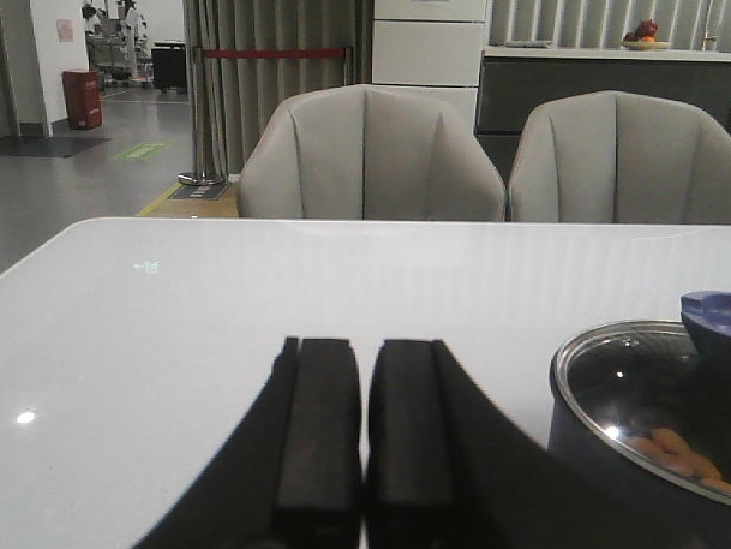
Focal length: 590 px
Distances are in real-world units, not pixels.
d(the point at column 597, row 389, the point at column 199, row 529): 376 millimeters
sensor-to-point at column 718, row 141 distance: 1095 millimeters
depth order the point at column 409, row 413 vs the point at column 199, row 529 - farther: The point at column 409, row 413
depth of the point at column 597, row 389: 397 millimeters
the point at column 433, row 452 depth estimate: 88 millimeters
